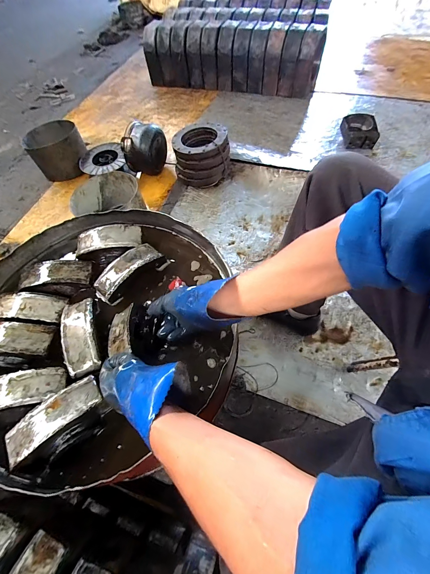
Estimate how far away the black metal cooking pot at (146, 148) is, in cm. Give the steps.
Opposite edges: (144, 123), (144, 174)
Real size across the view ~ 25.2 cm
Size in the image = 174 - 123 = 51 px
Focal length ~ 260 px
Distance from the camera = focal length * real size / size in the image = 260 * 25.2 / 51 = 128.5 cm
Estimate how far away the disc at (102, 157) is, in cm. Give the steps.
Opposite edges: (79, 166), (123, 153)
Real size across the view ~ 23.0 cm
Size in the image = sqrt((123 - 79)**2 + (166 - 153)**2) = 46 px
Distance from the camera = focal length * real size / size in the image = 260 * 23.0 / 46 = 130.0 cm
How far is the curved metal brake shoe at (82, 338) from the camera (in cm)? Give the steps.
Opposite edges: (73, 303), (83, 375)
Real size across the view ~ 14.2 cm
Size in the image = sqrt((83 - 73)**2 + (375 - 303)**2) = 73 px
Distance from the camera = focal length * real size / size in the image = 260 * 14.2 / 73 = 50.6 cm
